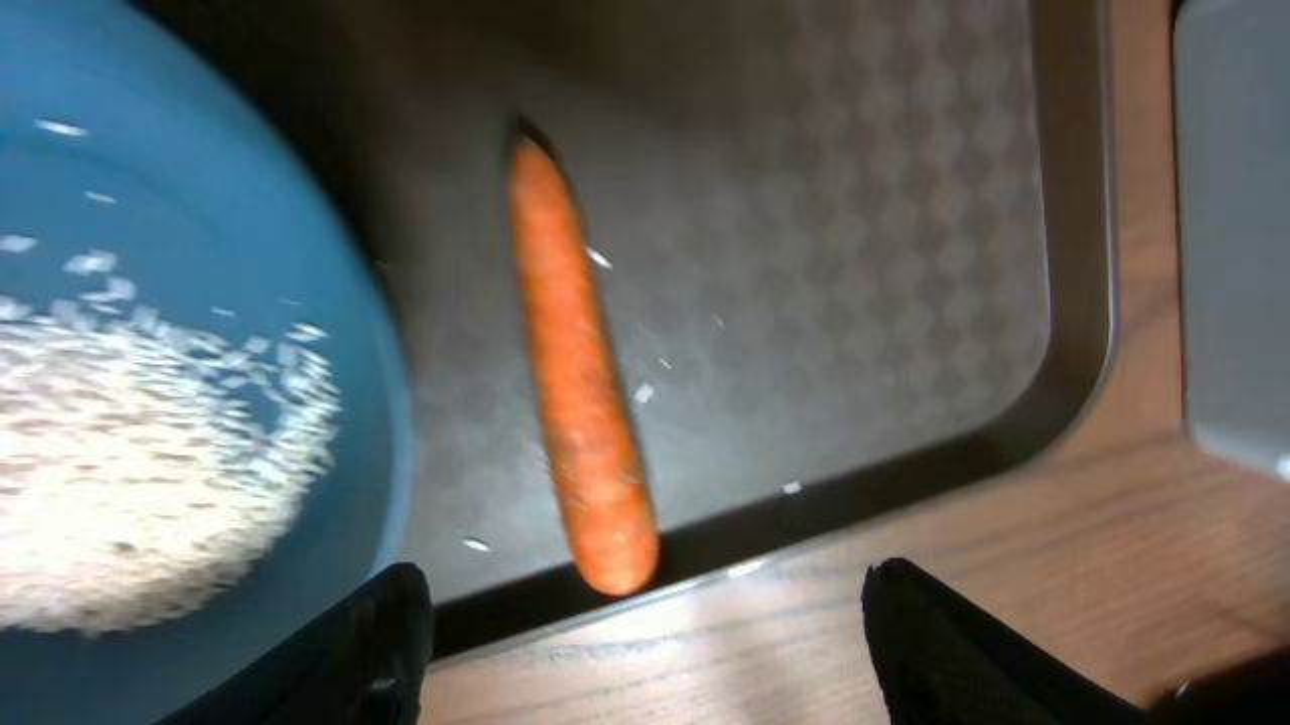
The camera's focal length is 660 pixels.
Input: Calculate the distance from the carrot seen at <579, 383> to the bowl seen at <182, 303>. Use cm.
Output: 11.1 cm.
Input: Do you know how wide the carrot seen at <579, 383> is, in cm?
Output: 2.3 cm.
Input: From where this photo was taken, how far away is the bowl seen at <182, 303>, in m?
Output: 0.178 m.
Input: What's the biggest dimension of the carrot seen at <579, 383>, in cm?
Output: 14.3 cm.
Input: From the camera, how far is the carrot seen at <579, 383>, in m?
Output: 0.181 m.
